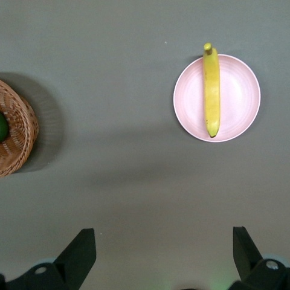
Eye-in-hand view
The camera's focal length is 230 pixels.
From fingertips to the banana at (211,90), what's the distance?
[A] 0.700 metres
[B] 1.244 metres
[C] 0.394 metres
C
For alignment with the pink plate at (242,96), would you move the gripper left or right?
[A] left
[B] right
B
What's the approach-axis offset to the pink plate at (242,96) from the fingertips?
[A] 0.397 metres
[B] 0.234 metres
[C] 0.674 metres
[D] 1.143 metres
A
